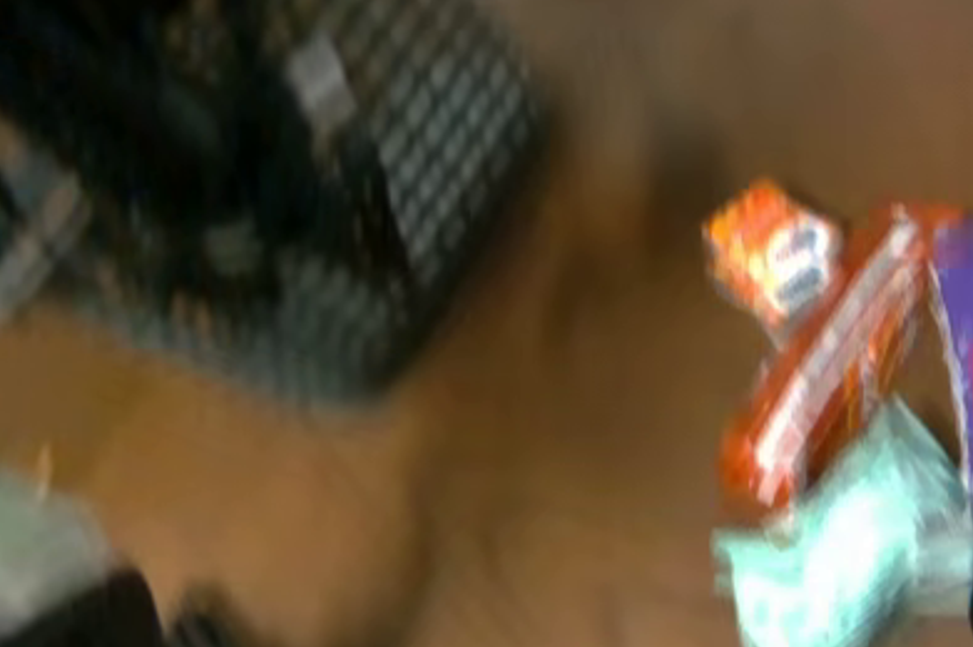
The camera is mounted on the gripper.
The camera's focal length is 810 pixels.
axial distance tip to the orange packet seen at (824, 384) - 28cm
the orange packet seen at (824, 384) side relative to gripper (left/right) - Right
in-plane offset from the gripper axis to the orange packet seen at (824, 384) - 14cm right, then 13cm down
